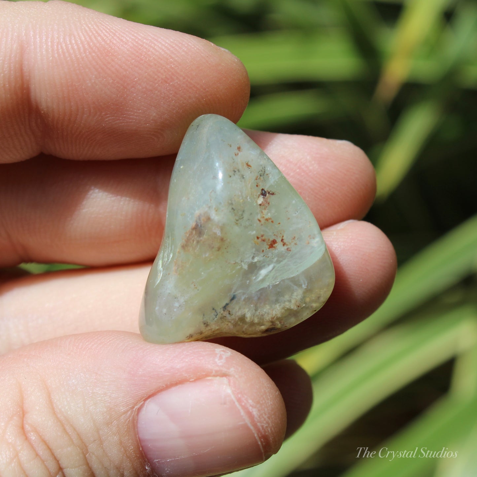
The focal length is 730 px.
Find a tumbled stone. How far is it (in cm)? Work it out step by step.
Location: (232, 244)
Opposite edges: (231, 122), (232, 334)
Size in pixels = √((232 − 231)² + (334 − 122)²) = 212 px
Physical size ≈ 3.0 cm
Depth = focal length × physical size ÷ size in pixels = 730 × 3.0 ÷ 212 = 10.3 cm
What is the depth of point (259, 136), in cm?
12.2
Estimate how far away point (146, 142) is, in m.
0.113
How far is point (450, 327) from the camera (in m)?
0.149
